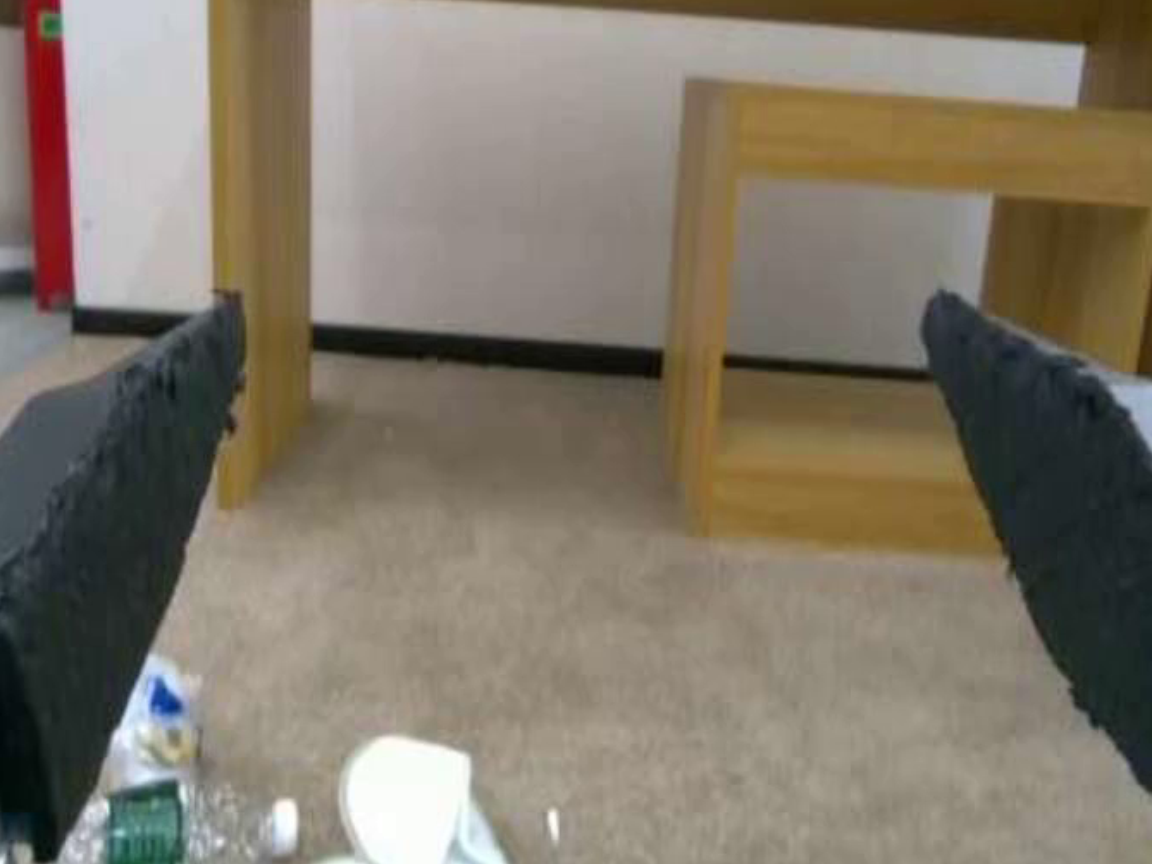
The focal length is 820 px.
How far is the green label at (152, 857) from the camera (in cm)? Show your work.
Real span ≈ 5.1 cm
Edge pixels: (107, 857), (183, 857)
Apparent span = 183 − 107 = 76 px
Depth = focal length × real span ÷ apparent span = 820 × 5.1 ÷ 76 = 55.0 cm
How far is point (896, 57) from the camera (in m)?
1.601
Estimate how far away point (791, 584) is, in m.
1.040
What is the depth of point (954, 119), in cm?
104.3
